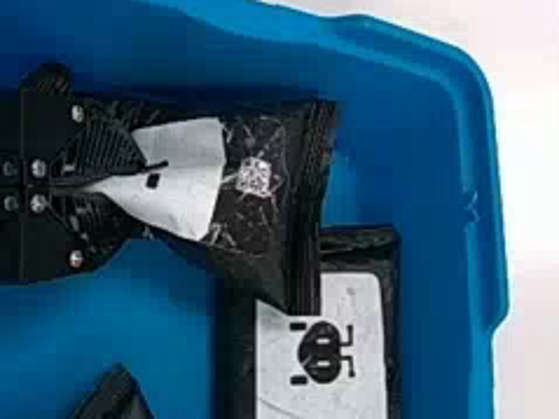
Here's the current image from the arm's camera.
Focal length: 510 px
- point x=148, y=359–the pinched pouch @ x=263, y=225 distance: 76 mm
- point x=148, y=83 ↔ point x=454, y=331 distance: 169 mm
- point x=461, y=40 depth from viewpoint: 320 mm
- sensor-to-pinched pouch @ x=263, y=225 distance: 197 mm
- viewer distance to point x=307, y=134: 210 mm
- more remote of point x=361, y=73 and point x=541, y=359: point x=541, y=359
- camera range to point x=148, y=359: 216 mm
